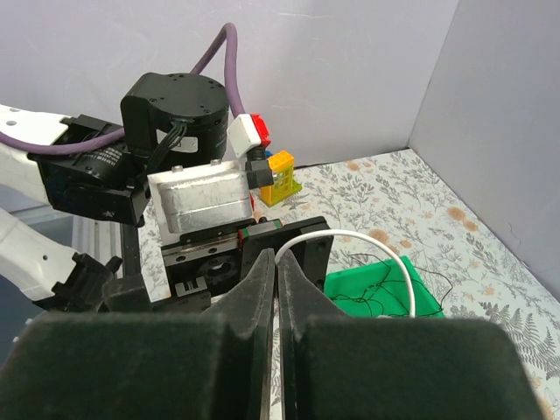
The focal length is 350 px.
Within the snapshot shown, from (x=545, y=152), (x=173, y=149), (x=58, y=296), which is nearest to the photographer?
(x=173, y=149)

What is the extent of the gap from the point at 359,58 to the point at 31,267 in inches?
26.93

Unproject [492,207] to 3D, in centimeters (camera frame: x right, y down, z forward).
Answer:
(44.1, -1.3, 70.9)

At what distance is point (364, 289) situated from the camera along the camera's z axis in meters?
0.59

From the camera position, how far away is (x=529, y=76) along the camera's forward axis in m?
0.58

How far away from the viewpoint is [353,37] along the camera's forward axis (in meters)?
0.69

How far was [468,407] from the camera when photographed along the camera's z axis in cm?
2.9

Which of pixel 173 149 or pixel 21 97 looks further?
pixel 21 97

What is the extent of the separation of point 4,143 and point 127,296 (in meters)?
0.17

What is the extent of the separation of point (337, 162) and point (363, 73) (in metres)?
0.21

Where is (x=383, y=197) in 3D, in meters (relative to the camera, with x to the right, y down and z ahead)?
(0.235, -0.038, 0.781)

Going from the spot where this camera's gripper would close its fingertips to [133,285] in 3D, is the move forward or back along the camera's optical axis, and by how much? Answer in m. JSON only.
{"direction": "forward", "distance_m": 0.041}

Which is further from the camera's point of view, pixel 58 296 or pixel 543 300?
pixel 543 300

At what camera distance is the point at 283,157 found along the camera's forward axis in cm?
69.2

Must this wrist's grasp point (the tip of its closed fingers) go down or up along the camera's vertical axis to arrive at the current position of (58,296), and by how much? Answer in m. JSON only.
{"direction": "down", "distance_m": 0.084}

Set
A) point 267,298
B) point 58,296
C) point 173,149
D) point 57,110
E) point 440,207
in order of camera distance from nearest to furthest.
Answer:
1. point 267,298
2. point 173,149
3. point 58,296
4. point 57,110
5. point 440,207

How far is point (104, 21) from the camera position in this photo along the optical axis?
54.4 centimetres

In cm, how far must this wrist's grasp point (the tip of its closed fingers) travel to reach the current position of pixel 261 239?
7.0

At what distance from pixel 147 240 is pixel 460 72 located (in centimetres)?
72.6

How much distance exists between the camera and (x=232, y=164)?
0.18 metres

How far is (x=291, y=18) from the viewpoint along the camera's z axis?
632 mm

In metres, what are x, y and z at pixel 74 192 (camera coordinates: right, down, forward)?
(-0.163, -0.017, 0.271)

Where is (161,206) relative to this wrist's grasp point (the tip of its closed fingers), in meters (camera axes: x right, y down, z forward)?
(-0.060, -0.023, 0.029)

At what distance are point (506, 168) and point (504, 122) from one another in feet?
0.28

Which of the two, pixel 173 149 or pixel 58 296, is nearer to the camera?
pixel 173 149

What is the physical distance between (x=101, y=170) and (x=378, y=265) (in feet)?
1.42

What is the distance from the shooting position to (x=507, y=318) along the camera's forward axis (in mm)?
584
